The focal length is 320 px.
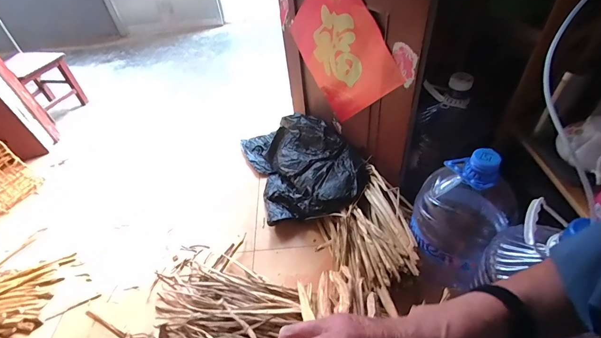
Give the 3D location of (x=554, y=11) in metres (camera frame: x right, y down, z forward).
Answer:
(0.557, -0.344, 0.682)

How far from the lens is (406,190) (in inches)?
39.89

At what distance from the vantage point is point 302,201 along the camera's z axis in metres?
1.090

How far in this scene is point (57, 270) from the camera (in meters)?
1.081

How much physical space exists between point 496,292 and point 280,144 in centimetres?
103.9

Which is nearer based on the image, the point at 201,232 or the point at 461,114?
the point at 461,114

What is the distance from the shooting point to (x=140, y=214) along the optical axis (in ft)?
4.101

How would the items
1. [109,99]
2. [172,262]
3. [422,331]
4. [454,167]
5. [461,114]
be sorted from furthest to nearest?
[109,99]
[172,262]
[461,114]
[454,167]
[422,331]

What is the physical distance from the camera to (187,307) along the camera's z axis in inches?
36.53

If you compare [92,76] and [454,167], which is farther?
[92,76]

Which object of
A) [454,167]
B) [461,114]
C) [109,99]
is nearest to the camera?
[454,167]

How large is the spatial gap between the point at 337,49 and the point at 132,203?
1.008 meters

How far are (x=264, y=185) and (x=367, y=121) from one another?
1.634 ft

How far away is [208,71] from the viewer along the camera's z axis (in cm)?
217.2

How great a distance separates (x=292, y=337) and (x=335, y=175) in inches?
31.15

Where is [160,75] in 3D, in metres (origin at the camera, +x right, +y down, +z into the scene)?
(-0.930, -0.624, 2.107)

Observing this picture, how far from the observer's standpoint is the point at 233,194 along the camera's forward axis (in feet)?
4.190

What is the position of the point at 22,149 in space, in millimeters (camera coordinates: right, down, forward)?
(-1281, -92, 1464)

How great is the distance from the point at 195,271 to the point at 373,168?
0.669m

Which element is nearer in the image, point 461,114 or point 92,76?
point 461,114

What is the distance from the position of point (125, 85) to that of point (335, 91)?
153.5 cm

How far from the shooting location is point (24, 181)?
1357mm

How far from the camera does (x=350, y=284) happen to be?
60.6cm
